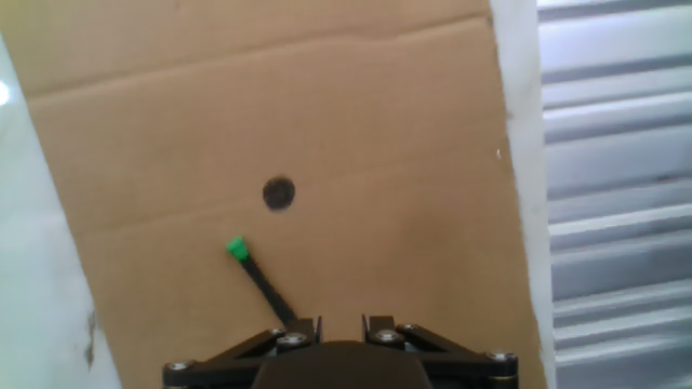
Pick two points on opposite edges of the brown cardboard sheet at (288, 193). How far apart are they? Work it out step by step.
Real size ≈ 29.5 cm
Edge pixels: (60, 194), (515, 193)
Size in the image = √((515 - 60)² + (194 - 193)²) = 455 px
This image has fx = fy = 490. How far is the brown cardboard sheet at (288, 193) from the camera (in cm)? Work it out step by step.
Distance from the camera = focal length × real size / size in the image = 490 × 29.5 / 455 = 31.8 cm
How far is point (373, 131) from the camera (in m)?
0.315
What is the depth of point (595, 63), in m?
0.328
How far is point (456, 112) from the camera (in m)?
0.318
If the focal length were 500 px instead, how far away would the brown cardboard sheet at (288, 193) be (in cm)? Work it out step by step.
Distance from the camera = focal length × real size / size in the image = 500 × 29.5 / 455 = 32.4 cm
